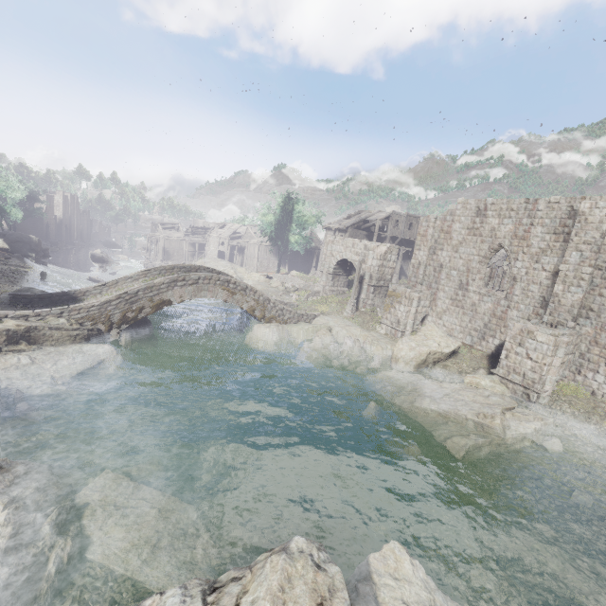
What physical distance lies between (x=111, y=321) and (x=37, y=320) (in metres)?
3.20

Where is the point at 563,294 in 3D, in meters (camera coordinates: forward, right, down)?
(16.20, 13.95, -0.48)

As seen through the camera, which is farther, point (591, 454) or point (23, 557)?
point (591, 454)

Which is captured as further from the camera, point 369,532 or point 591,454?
point 591,454

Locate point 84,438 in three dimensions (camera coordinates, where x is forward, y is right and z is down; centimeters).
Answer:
(1072, -772, 481)

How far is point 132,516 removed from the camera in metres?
7.97

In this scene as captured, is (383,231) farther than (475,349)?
Yes

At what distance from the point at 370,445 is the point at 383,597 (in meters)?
6.65

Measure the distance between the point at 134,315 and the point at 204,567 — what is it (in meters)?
14.3

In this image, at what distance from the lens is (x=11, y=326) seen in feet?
45.3

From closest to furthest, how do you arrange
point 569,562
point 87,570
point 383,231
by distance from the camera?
point 87,570 < point 569,562 < point 383,231

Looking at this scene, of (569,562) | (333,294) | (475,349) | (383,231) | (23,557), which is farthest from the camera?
(383,231)

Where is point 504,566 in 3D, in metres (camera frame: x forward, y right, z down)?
(8.09, 5.37, 7.04)

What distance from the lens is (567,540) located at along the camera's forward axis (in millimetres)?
8844

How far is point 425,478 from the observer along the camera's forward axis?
10938mm

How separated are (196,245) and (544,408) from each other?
246ft

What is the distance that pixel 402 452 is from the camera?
39.4 feet

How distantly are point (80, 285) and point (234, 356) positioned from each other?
24.9 meters

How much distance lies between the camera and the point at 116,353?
15.7 meters

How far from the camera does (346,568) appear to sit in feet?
25.4

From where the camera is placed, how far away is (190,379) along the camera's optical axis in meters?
16.3

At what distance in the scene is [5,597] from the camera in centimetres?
554

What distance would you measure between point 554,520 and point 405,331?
13.9 m
